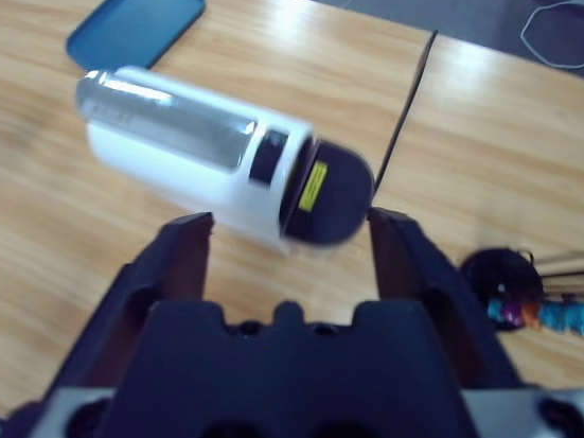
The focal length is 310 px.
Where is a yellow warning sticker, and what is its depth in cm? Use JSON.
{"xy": [308, 195], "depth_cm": 30.0}
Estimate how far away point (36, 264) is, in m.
0.489
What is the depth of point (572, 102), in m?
0.466
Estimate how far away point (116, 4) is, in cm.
57.4
